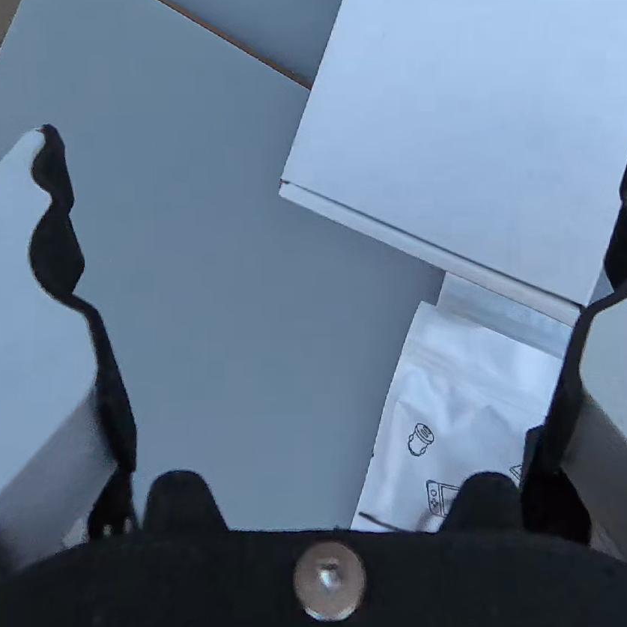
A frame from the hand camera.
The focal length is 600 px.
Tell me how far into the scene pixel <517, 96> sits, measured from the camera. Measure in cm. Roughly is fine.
Around 17 centimeters.
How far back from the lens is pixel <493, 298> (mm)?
Around 293 millimeters.
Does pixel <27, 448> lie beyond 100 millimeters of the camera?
No.
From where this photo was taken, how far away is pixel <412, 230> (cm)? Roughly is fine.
Around 19 centimeters.
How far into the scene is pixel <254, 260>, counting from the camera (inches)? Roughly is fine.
Around 14 inches.
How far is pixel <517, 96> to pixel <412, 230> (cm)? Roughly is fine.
Around 5 centimeters.
